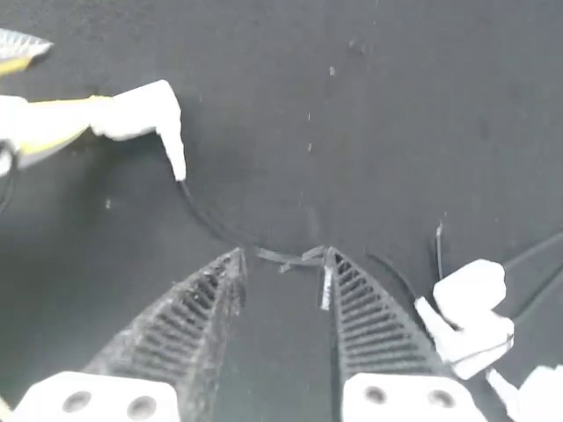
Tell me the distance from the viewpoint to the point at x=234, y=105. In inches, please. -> Roughly 11.5in.
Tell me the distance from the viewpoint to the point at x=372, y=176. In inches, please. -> Roughly 12.2in.
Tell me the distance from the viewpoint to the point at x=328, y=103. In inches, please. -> Roughly 11.9in.
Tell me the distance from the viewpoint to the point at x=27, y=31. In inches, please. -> Roughly 10.7in.
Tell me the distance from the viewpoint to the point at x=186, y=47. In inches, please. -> Roughly 11.3in.
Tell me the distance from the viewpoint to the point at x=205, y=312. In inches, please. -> Roughly 3.9in.
